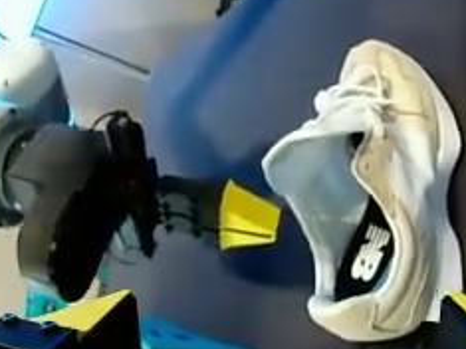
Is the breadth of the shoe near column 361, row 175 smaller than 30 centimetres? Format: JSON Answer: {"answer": true}
